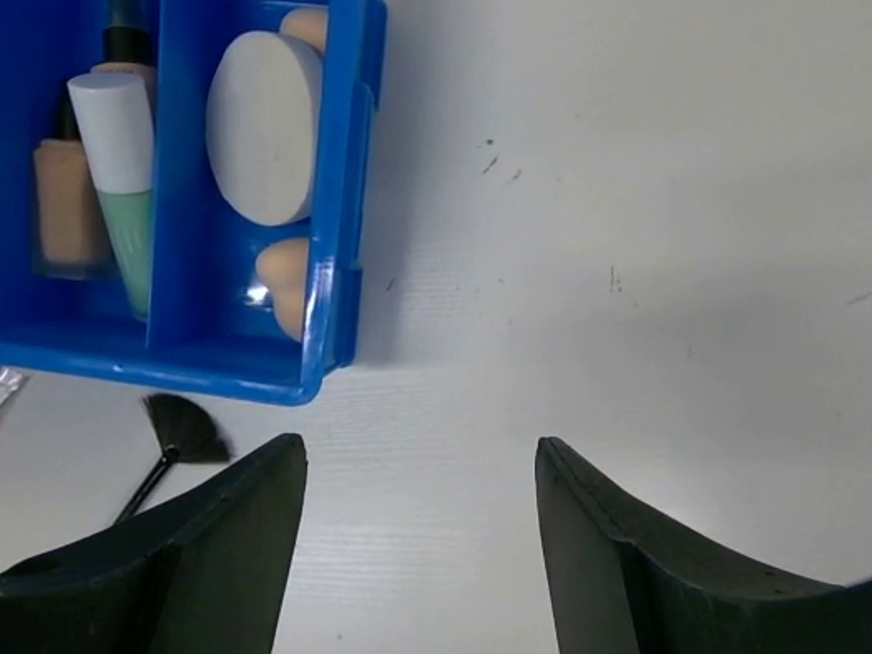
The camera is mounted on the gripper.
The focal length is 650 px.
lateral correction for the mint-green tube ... Left
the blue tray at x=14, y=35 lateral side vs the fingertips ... Left
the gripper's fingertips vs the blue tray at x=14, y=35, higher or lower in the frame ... Lower
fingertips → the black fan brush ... 26 cm
